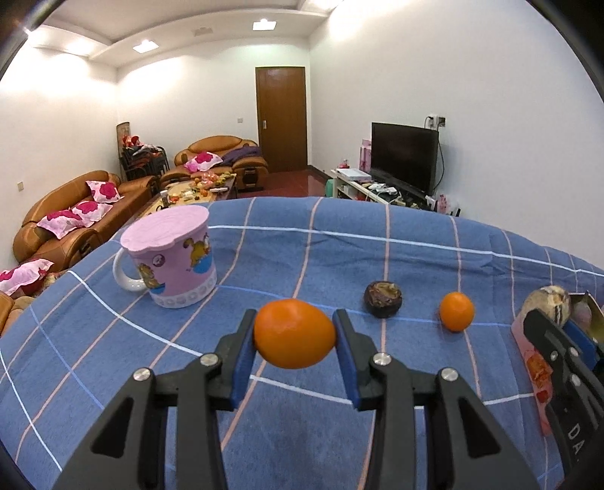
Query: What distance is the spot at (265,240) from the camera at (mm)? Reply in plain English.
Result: 286 mm from the camera.
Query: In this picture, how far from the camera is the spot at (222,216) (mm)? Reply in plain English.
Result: Looks like 321 mm.
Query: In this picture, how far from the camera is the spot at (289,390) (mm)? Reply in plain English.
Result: 146 mm.
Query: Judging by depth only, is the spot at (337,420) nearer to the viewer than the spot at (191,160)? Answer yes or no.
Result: yes
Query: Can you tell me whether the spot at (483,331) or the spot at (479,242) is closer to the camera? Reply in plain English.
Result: The spot at (483,331), by the look of it.
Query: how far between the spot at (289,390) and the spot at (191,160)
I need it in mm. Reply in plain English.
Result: Estimated: 3455 mm.
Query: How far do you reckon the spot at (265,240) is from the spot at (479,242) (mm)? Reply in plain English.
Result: Close to 272 mm.
